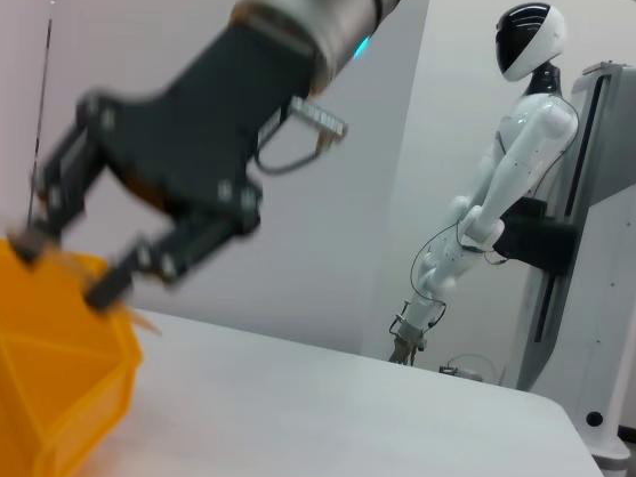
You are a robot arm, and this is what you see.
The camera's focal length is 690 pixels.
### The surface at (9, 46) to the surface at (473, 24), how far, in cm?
~191.4 cm

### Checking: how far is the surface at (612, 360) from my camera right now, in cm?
~192.0 cm

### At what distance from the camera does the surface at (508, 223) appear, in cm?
~188.0 cm

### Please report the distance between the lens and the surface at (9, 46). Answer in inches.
~27.4 in

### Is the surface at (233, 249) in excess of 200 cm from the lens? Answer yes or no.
no

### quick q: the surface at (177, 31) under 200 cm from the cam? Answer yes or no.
yes

